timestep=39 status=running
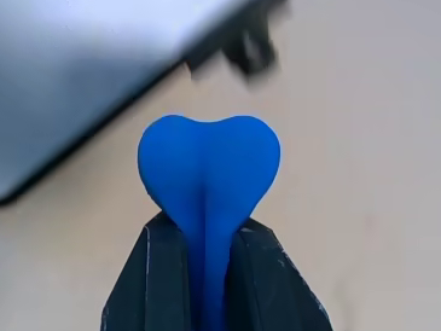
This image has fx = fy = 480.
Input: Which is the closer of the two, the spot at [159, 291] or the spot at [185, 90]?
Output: the spot at [159, 291]
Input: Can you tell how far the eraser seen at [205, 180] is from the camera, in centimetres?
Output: about 10.7 cm
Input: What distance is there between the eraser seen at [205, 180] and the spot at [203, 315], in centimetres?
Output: about 3.1 cm
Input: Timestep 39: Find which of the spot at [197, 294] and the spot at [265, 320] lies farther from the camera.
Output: the spot at [197, 294]
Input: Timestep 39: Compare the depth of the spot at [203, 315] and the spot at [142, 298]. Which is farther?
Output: the spot at [203, 315]
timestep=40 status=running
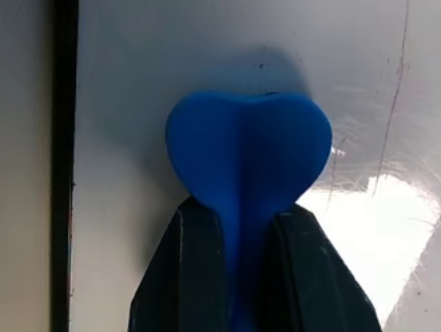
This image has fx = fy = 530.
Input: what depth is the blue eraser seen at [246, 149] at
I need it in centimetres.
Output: about 11.1 cm
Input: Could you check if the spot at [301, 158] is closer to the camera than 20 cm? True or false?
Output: true
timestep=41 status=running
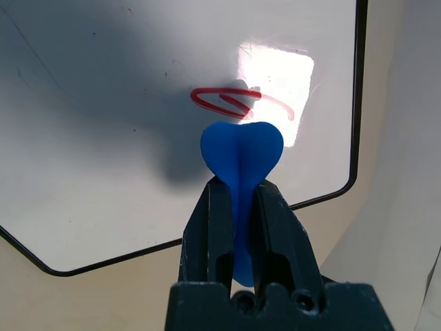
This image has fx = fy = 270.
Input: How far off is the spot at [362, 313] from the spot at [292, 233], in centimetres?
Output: about 3.0 cm
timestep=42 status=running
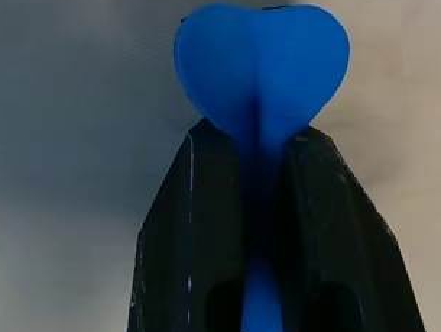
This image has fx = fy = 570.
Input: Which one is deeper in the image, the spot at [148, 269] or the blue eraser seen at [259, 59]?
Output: the blue eraser seen at [259, 59]
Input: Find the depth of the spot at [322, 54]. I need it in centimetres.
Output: about 11.1 cm
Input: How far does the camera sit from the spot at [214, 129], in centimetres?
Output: about 11.1 cm
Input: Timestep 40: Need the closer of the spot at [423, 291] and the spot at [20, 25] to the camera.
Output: the spot at [20, 25]
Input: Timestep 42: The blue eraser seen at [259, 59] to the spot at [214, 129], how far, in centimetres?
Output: about 1.6 cm
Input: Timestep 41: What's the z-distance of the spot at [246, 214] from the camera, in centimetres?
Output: about 10.6 cm
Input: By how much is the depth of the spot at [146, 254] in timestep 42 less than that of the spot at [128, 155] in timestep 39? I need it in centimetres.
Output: 10.6 cm
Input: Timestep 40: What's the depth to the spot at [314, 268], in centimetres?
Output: about 9.5 cm
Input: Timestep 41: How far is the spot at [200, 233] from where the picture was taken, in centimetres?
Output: about 8.4 cm
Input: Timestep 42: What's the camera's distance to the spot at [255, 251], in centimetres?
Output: about 11.6 cm
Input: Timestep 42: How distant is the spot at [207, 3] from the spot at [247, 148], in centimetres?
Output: about 4.0 cm
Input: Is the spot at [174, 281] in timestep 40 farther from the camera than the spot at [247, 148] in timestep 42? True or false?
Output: false
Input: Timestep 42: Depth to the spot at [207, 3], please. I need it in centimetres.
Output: about 13.1 cm
